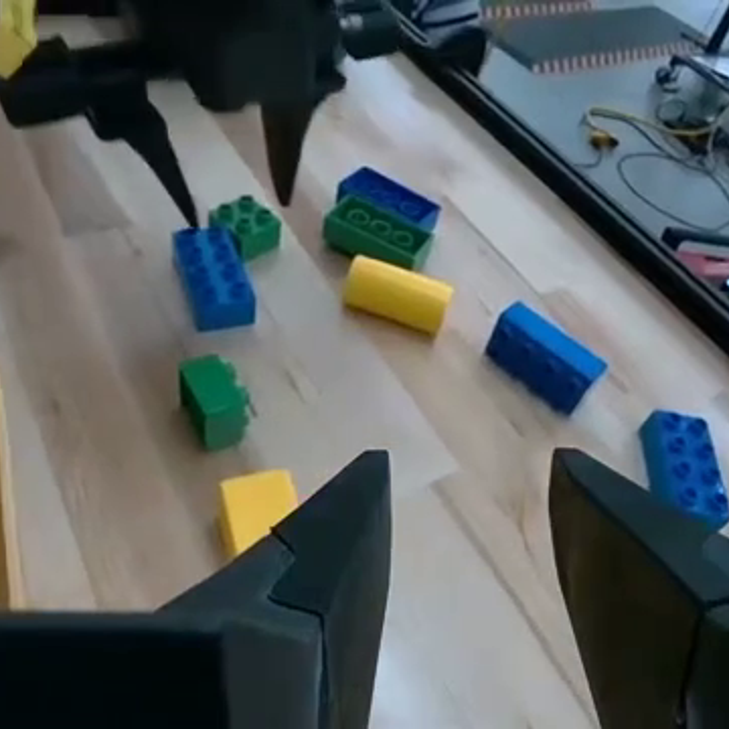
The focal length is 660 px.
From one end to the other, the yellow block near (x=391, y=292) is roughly 5.9 centimeters.
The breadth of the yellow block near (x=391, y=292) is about 2.9 centimeters.
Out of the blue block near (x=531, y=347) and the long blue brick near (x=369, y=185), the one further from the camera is the long blue brick.
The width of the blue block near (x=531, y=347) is 3.7 centimeters.
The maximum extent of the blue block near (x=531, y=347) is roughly 6.2 centimeters.
